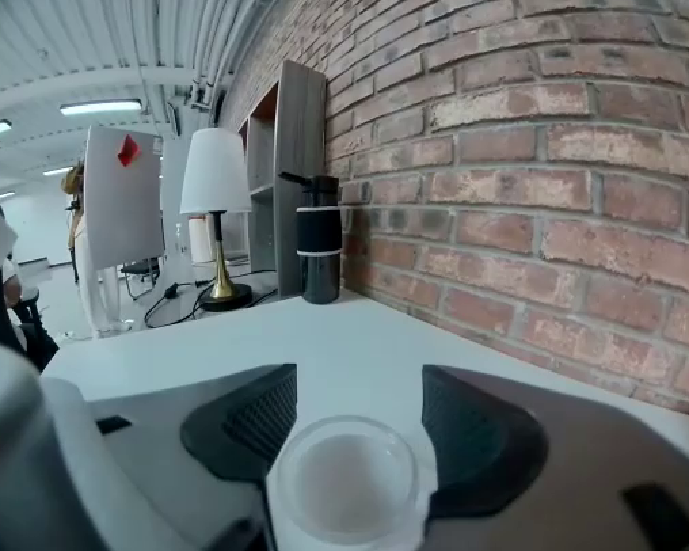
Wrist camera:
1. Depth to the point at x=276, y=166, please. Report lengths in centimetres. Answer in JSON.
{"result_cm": 42.5}
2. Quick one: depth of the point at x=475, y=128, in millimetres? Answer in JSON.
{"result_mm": 219}
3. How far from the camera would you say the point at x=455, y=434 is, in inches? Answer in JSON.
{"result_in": 2.7}
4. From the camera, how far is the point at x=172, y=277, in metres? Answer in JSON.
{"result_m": 0.624}
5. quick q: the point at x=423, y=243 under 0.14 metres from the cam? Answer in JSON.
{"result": false}
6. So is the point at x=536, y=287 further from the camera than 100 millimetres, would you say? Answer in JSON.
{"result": true}
